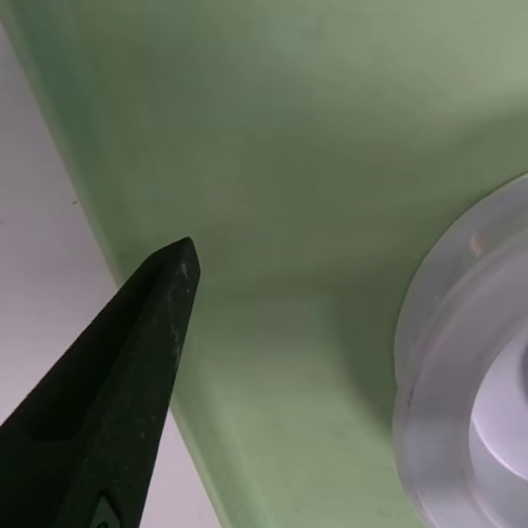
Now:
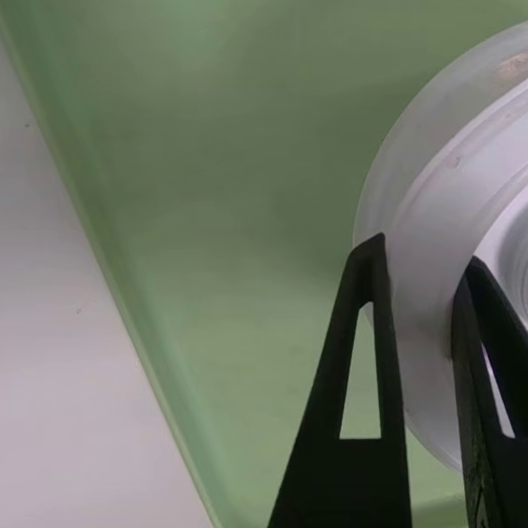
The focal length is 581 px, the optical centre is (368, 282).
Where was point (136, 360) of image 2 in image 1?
[201, 469]
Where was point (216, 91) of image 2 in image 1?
[313, 171]
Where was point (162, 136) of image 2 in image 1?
[243, 223]
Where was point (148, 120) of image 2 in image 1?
[226, 205]
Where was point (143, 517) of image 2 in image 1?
out of view
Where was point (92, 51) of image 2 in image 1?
[159, 119]
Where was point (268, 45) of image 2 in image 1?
[384, 114]
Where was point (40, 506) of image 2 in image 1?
out of view
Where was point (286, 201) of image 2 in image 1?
[393, 305]
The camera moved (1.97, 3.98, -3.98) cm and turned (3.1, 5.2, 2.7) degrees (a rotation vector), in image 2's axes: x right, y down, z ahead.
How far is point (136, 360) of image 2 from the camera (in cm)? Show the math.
Match in image 1: (201, 469)
Lens distortion: small
Without the rotation = (201, 469) rotated by (-3.1, -5.2, -2.7) degrees = (149, 520)
Disparity in y = 520 - 360 = 160 px
Pixels from centre = 520 - 282 = 238 px
Depth = (focal length * move down - pixels from centre * move ahead) / disparity = (581 * 3.98 - 238 * (-3.98)) / 160 = (2312.38 - (-947.24)) / 160 = 3259.62 / 160 = 20.4 cm
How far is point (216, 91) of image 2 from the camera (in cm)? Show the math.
Match in image 1: (313, 171)
Lens distortion: small
Without the rotation = (313, 171) rotated by (-3.1, -5.2, -2.7) degrees = (255, 206)
Disparity in y = 206 - 91 = 115 px
Pixels from centre = 206 - 282 = -76 px
Depth = (focal length * move down - pixels from centre * move ahead) / disparity = (581 * 3.98 - (-76) * (-3.98)) / 115 = (2312.38 - 302.48) / 115 = 2009.9 / 115 = 17.5 cm
